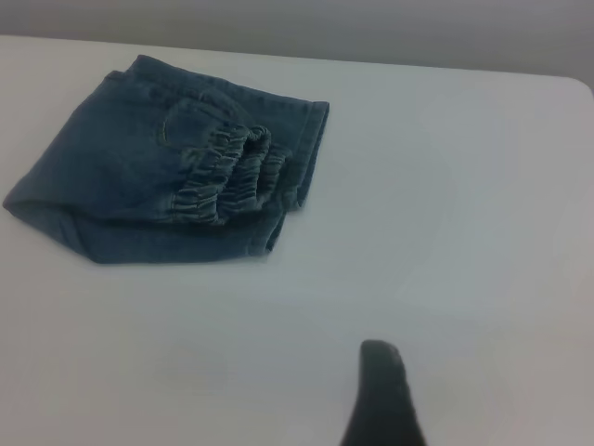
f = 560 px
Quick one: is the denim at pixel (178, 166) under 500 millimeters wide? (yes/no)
yes
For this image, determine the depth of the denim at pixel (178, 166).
56.2 centimeters
